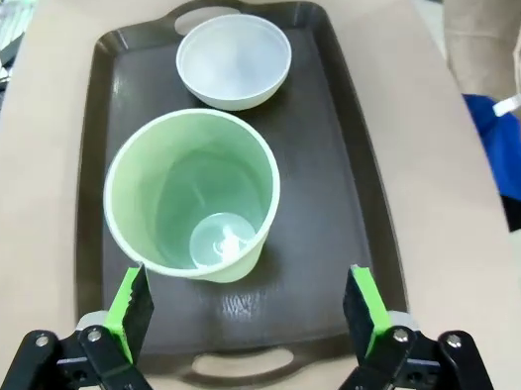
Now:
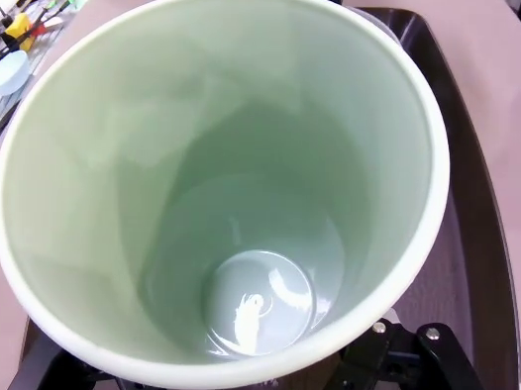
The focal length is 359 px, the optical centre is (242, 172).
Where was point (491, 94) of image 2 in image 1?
[376, 63]
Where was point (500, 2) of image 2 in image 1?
out of view
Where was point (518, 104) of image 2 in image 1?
[397, 69]
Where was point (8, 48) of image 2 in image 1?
out of view
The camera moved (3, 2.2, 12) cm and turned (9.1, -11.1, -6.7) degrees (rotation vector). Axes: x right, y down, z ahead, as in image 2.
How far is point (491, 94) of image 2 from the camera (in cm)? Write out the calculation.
In image 1: (376, 63)
Lens distortion: too large to triangulate
Estimated depth: about 25.4 cm
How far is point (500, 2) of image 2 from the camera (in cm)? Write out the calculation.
In image 1: out of view, so can't triangulate
Estimated depth: about 32.5 cm
